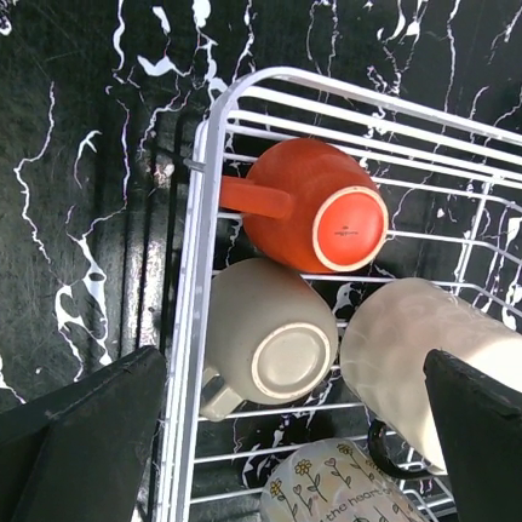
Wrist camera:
**Question:** For a 90 millimetres opening, is the orange cup located at (314, 211) narrow enough?
**Answer:** yes

**Question:** How far does the camera sit from the cream mug located at (273, 338)? A rough figure will do. Say it as you would aloud.
**Answer:** two hundred nine millimetres

**Question:** What's the length of the vector from the orange cup located at (314, 211) to the patterned mug located at (338, 521)? A rough figure will do. Say it as you would aloud.
**Answer:** one hundred seventy-one millimetres

